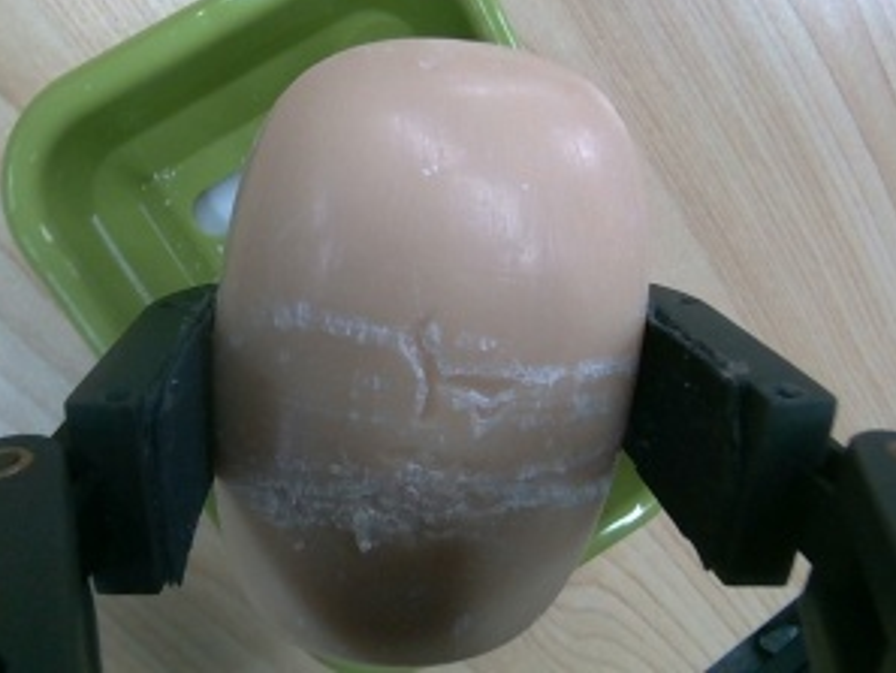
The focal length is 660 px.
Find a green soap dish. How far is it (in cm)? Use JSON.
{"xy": [131, 137], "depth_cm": 12.7}
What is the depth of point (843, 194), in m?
0.177
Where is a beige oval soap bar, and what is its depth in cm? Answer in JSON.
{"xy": [429, 324], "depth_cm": 7.3}
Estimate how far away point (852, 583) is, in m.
0.063
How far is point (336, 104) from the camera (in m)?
0.075
